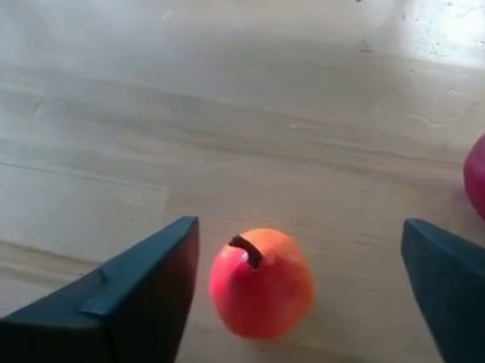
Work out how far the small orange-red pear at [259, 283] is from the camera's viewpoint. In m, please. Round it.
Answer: Approximately 0.11m.
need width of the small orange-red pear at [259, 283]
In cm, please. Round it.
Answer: roughly 3cm
